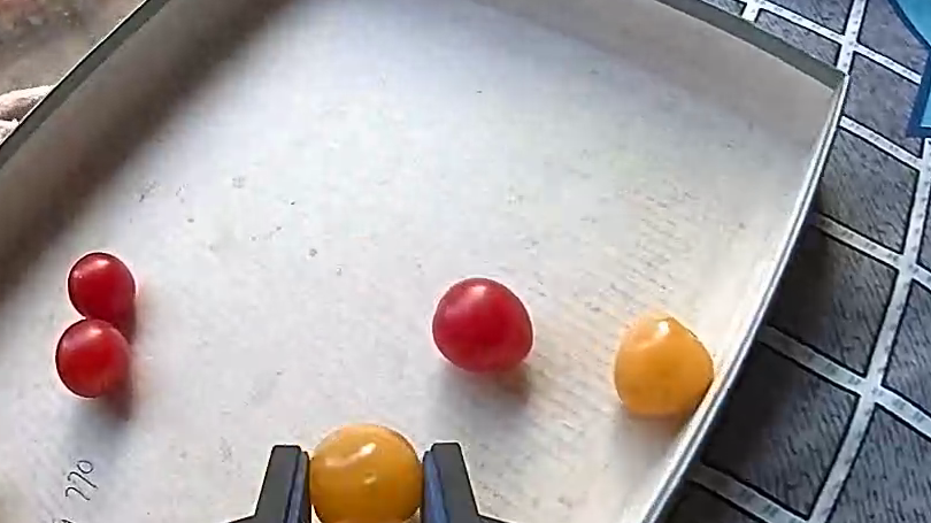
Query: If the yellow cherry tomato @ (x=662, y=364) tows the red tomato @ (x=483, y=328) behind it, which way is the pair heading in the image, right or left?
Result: right
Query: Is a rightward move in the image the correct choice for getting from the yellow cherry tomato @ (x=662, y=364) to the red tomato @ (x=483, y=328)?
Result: no
